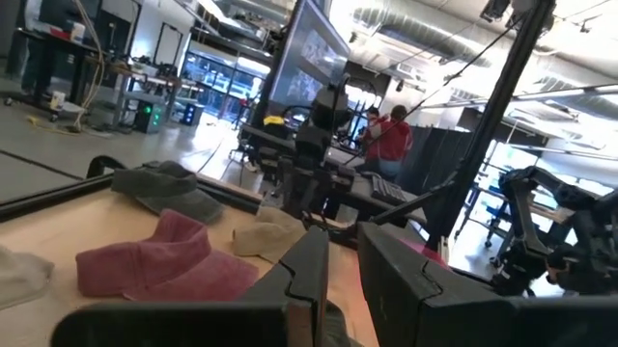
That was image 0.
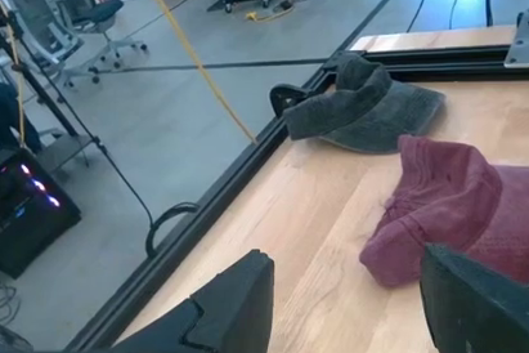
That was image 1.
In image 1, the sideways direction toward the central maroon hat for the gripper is right.
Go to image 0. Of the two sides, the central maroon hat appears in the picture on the left.
